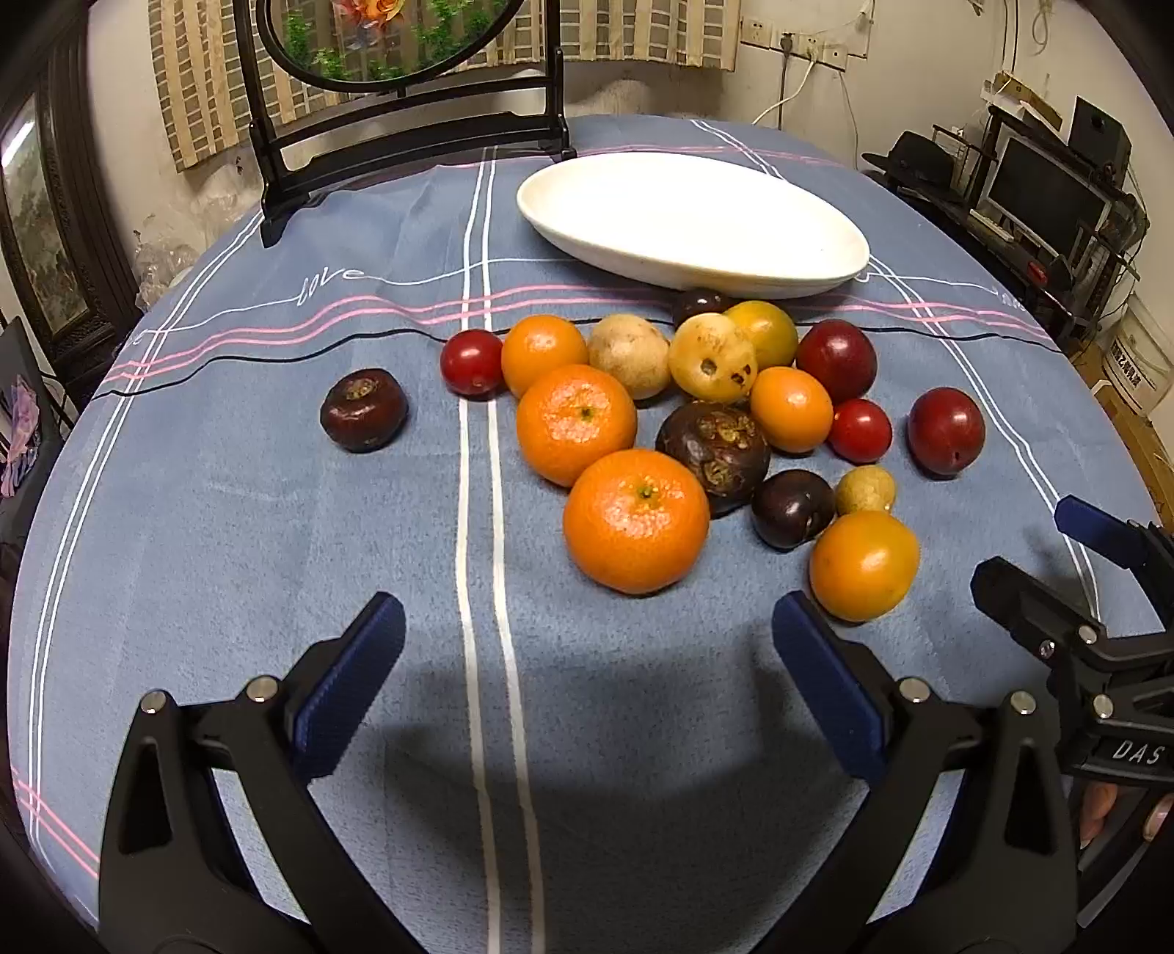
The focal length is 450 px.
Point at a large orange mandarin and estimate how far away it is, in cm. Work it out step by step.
Location: (544, 343)
Opposite edges: (502, 368), (577, 330)
Size in the image = sqrt((577 - 502)**2 + (368 - 330)**2) = 84 px
Physical size ~ 3.5 cm
Distance = focal length * physical size / size in the image = 450 * 3.5 / 84 = 18.8 cm
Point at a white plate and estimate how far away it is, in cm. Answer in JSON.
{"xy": [670, 220], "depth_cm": 30.2}
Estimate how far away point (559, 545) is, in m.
0.156
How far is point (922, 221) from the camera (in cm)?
35.7
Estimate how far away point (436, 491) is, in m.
0.170
